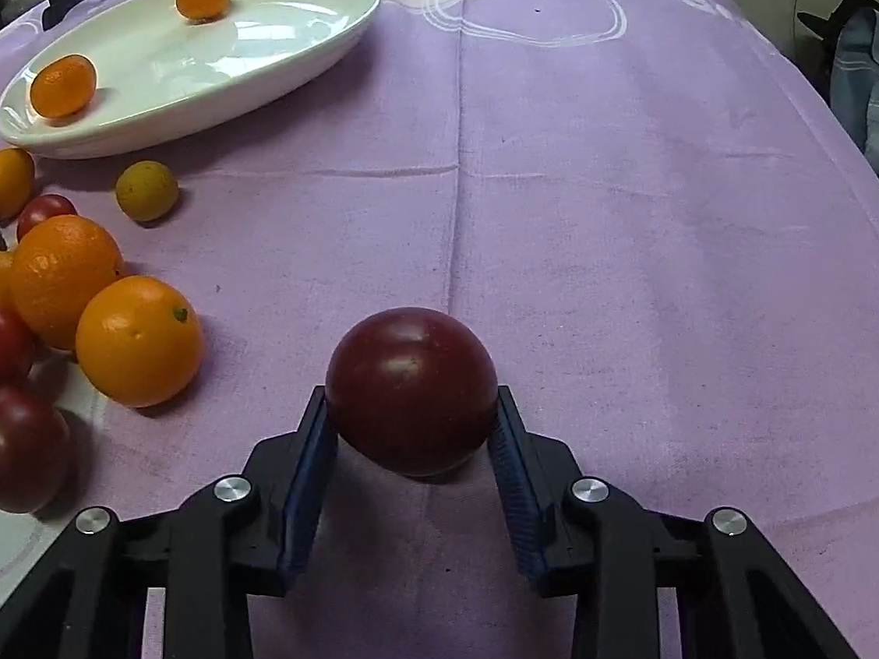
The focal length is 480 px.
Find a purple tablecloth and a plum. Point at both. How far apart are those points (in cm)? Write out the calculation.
Purple tablecloth: pixel (644, 215), depth ≈ 17.0 cm
Plum: pixel (411, 389), depth ≈ 9.5 cm
Difference in the image plane ≈ 10.1 cm
Depth difference = 17.0 − 9.5 = 7.5 cm
Distance = √(difference in the image plane² + depth difference²) = √(10.1² + 7.5²) = 12.6 cm
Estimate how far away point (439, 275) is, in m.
0.159
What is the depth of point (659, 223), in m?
0.167
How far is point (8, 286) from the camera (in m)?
0.123
